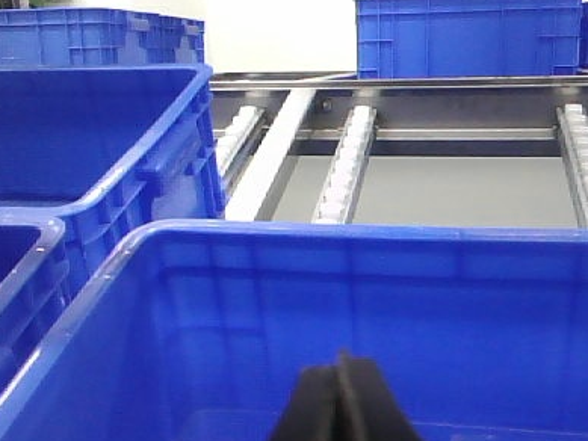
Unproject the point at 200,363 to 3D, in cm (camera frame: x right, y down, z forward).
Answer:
(-6.8, 10.3, 54.3)

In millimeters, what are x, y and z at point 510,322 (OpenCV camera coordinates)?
(139, 66, 474)

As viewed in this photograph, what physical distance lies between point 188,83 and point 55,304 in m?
0.357

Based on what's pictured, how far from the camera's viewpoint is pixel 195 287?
51.0cm

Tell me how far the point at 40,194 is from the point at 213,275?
1.493 feet

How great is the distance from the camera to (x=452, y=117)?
1111 millimetres

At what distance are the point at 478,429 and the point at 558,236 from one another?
6.37 inches

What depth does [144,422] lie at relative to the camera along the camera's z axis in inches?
19.36

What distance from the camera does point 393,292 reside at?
0.480m

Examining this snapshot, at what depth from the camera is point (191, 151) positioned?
0.722 meters

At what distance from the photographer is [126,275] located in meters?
0.467

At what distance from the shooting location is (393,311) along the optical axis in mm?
488

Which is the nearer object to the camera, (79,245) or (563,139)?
(79,245)

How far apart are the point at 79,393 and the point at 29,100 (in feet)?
1.668

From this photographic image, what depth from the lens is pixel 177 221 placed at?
1.644 feet

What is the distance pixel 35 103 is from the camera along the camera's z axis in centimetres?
83.1

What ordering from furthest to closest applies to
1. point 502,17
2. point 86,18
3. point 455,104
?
point 86,18
point 502,17
point 455,104

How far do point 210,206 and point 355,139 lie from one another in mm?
306

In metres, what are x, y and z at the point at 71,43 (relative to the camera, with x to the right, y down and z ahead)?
(-0.439, -0.352, 1.499)

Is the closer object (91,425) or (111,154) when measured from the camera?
(91,425)

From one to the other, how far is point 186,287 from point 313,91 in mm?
668

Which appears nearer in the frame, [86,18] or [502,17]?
[502,17]

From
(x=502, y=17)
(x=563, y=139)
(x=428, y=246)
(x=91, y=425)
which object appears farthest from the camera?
(x=502, y=17)
